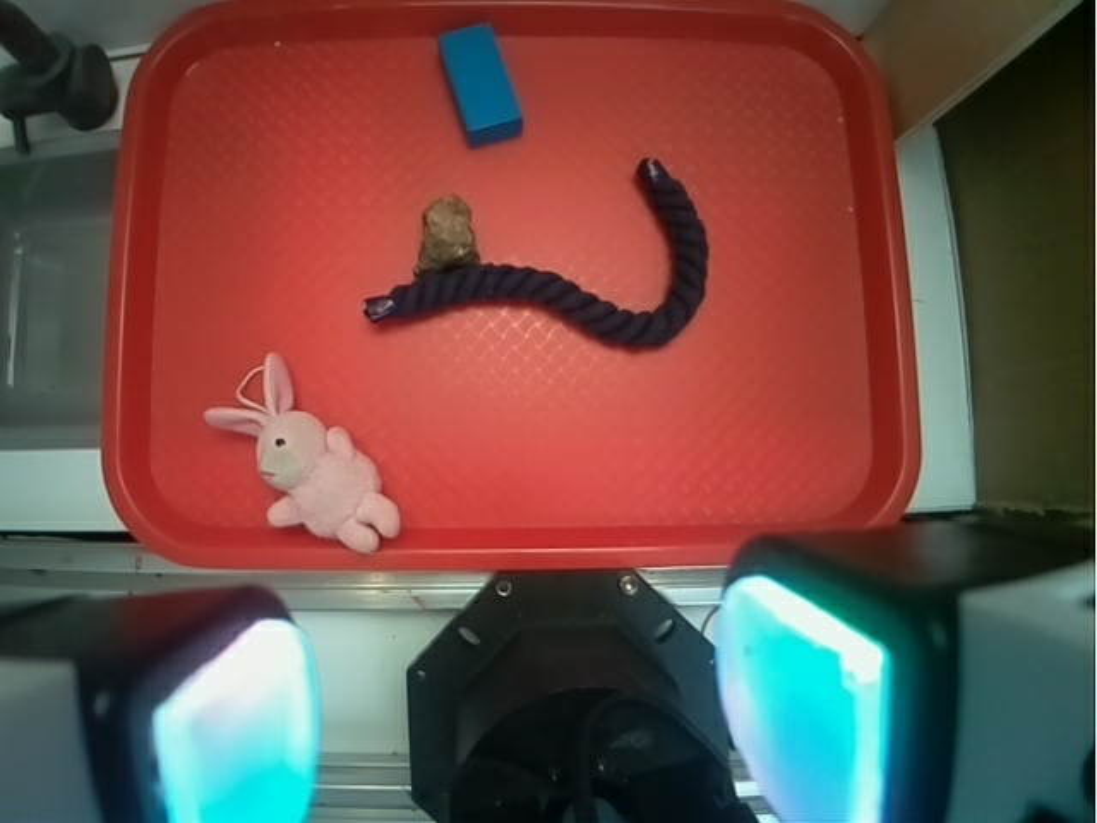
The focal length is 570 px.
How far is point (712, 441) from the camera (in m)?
0.28
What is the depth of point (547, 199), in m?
0.29
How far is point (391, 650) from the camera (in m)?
0.28
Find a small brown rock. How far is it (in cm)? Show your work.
Location: (448, 232)
Endpoints: (435, 201), (447, 264)
Size in the image = √((447 − 435)² + (264 − 201)²) = 64 px
Physical size ≈ 3.0 cm
Distance = focal length × physical size / size in the image = 570 × 3.0 / 64 = 26.7 cm
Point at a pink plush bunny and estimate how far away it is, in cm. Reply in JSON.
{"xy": [309, 468], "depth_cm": 25.8}
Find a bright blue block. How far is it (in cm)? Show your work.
Location: (480, 81)
Endpoints: (452, 94), (507, 75)
Size in the image = √((507 − 452)² + (94 − 75)²) = 58 px
Physical size ≈ 3.0 cm
Distance = focal length × physical size / size in the image = 570 × 3.0 / 58 = 29.5 cm
